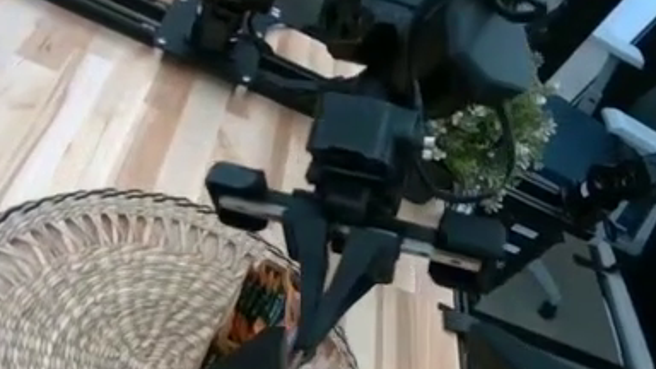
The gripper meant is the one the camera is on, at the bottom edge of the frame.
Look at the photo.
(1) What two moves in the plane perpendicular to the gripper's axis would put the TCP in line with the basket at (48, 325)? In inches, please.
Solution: left: 9.1, down: 5.6
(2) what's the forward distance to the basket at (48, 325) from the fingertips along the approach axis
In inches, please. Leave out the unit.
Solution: 11.3
